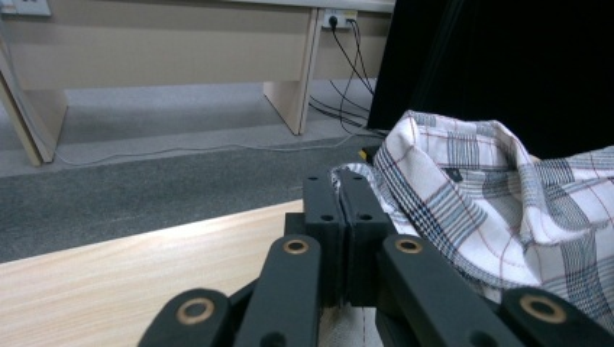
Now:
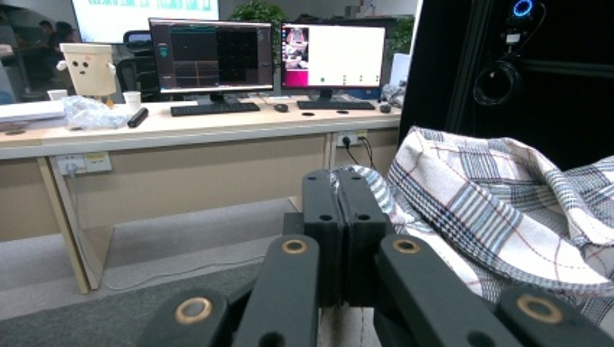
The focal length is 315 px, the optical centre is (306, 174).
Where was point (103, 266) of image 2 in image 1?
[56, 141]
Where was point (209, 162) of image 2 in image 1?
[174, 25]
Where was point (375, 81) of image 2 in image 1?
out of view
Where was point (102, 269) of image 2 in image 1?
[55, 144]
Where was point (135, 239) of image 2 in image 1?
[93, 119]
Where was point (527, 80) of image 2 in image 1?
out of view
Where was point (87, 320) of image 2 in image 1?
[41, 190]
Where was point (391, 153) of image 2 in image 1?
[380, 46]
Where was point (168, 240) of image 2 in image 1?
[131, 123]
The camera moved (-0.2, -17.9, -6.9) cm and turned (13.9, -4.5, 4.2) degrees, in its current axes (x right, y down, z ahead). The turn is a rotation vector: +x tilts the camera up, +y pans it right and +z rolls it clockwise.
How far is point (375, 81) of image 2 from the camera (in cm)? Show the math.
Same point in image 1: out of view, so can't triangulate
Estimated depth ≈ 190.6 cm
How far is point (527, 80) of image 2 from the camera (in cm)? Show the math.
Same point in image 1: out of view, so can't triangulate
Estimated depth ≈ 115.0 cm
